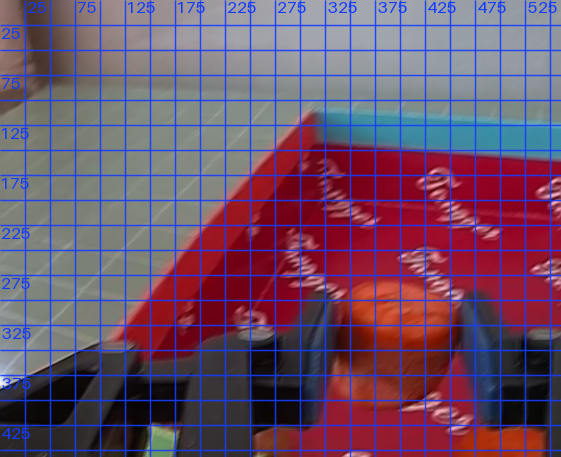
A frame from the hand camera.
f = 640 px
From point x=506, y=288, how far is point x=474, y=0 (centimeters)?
29.5 cm

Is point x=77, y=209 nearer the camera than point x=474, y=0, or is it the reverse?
point x=77, y=209

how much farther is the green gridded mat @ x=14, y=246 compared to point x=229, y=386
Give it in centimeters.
28.0 cm

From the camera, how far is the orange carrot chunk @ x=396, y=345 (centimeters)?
12.7 cm

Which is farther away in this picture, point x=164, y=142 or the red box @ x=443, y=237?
point x=164, y=142

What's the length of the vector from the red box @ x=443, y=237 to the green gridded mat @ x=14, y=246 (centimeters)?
25.2 cm

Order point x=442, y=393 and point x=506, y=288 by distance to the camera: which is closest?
point x=442, y=393

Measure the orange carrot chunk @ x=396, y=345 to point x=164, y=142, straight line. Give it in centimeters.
38.5 cm

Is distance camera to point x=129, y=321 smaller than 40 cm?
yes

